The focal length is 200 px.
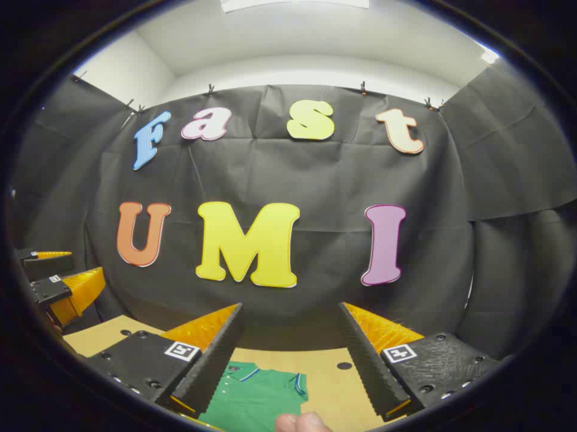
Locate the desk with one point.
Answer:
(328, 384)

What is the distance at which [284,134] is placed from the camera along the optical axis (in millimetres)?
694

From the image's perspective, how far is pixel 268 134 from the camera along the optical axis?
69.4cm

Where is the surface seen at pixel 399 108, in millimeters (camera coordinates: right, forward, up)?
(554, 704, 625)

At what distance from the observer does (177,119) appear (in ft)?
2.31

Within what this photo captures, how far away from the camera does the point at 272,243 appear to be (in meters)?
0.60

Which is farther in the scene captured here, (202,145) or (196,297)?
(202,145)

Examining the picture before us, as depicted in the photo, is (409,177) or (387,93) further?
(387,93)

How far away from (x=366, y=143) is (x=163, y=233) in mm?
879

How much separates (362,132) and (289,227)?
0.54 metres

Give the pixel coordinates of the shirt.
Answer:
(256,396)

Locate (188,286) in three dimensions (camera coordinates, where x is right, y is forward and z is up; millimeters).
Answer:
(-357, 570, -280)

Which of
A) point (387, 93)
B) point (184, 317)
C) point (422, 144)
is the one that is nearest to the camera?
point (184, 317)

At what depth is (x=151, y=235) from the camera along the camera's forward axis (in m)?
0.60

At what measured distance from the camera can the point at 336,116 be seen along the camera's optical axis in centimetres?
71.3

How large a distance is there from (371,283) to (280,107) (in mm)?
874

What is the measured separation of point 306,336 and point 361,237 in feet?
1.49

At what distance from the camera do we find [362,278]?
0.57 metres

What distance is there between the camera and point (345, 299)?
568 millimetres
